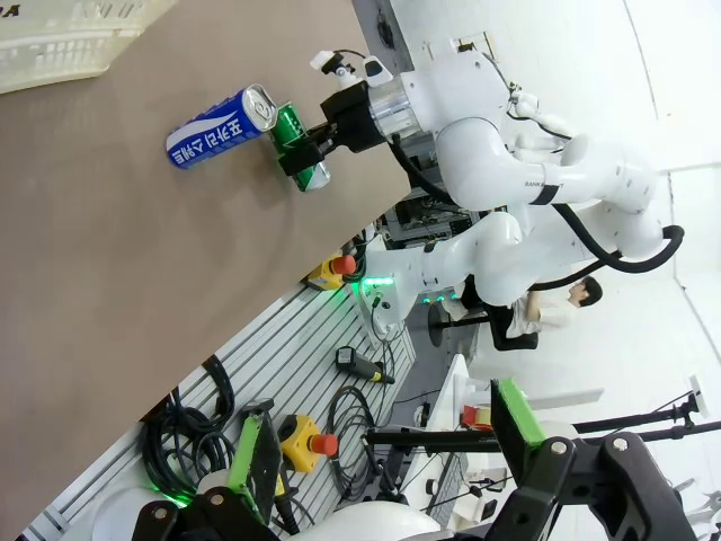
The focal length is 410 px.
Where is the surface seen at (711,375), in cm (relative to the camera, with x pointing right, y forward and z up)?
(261.0, 226.3, -63.6)

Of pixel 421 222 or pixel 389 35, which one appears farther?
pixel 389 35

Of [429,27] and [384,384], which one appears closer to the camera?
[384,384]

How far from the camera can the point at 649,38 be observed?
8.040 ft

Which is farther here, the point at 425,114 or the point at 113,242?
the point at 425,114

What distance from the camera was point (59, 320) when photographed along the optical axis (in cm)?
28.7

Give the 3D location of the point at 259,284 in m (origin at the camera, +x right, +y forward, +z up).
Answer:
(-0.144, 0.527, 0.010)

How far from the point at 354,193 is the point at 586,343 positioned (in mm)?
3339

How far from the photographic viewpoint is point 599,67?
9.335 feet

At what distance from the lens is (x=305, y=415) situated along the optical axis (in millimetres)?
779

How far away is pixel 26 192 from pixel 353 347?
774 mm

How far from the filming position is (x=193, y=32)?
0.423m

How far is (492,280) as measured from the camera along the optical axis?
877 mm

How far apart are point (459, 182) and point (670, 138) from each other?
3.751m

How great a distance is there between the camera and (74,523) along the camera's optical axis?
1.115ft

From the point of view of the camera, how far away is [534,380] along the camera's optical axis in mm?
3281

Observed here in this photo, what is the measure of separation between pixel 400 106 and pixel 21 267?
1.486 feet

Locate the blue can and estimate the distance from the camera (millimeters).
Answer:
(214, 130), 366 millimeters
